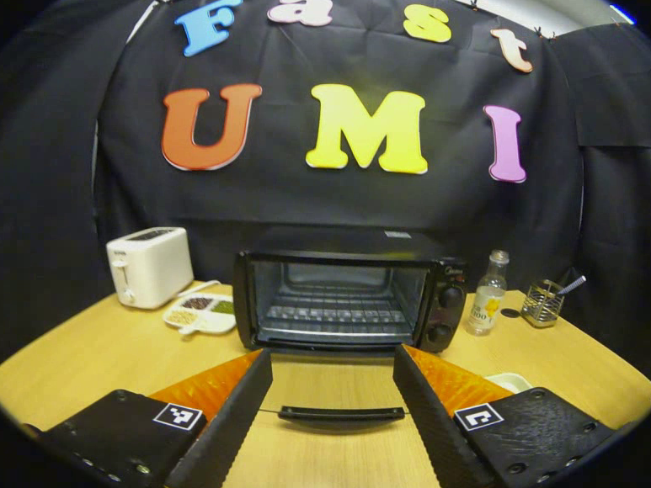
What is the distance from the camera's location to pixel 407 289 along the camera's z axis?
43.2 centimetres

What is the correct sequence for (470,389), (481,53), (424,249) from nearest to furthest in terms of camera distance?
(470,389) → (424,249) → (481,53)

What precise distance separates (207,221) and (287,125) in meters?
0.378

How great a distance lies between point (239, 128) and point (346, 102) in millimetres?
313

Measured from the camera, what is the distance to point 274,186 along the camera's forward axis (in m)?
0.706

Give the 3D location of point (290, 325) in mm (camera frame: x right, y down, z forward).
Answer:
(-59, 157, 436)

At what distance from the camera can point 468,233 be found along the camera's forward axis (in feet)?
2.306

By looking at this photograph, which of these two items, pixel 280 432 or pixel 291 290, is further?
pixel 291 290

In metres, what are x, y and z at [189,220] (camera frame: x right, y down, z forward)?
(-0.396, -0.074, 0.707)

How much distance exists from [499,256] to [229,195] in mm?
673

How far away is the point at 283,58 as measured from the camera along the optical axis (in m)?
0.623

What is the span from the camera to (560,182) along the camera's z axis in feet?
2.024

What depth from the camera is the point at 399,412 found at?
0.246 metres

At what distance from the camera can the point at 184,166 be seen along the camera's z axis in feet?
2.227

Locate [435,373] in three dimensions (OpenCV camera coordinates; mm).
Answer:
(51, 70, 106)

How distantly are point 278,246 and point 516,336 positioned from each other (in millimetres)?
515

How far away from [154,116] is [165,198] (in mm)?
309

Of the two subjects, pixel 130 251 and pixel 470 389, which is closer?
pixel 470 389

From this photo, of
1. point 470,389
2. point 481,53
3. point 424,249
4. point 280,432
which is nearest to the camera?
point 470,389

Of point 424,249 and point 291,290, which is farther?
point 291,290

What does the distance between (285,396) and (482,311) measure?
1.231 ft

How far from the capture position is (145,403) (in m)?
0.065

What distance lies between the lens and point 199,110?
0.645m
